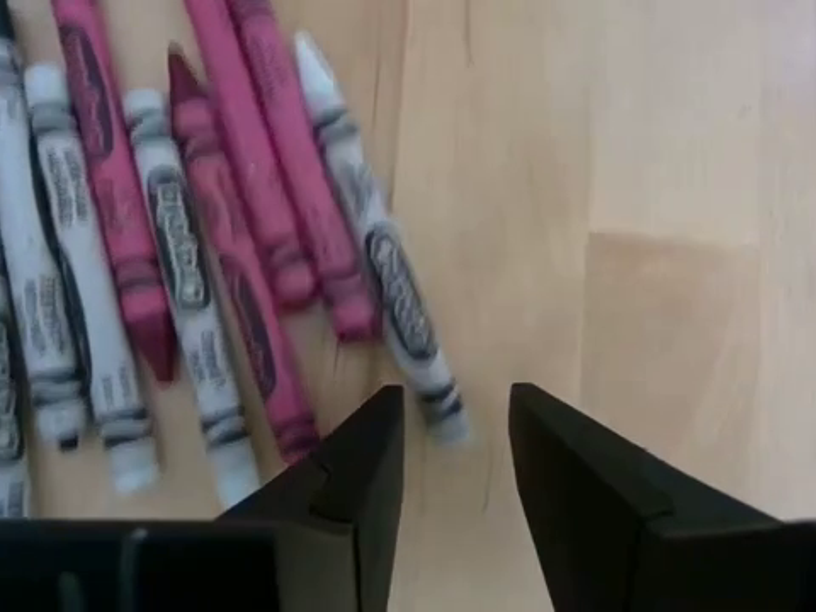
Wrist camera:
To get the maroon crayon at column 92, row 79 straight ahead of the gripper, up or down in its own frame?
Up
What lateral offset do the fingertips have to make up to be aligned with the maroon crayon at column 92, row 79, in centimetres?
Left by 7.4 centimetres
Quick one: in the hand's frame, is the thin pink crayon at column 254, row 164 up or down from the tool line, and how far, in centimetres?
Up by 4.4 centimetres
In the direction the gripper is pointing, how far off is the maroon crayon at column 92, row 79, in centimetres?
2.1 centimetres
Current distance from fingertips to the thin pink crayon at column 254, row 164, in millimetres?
64 millimetres
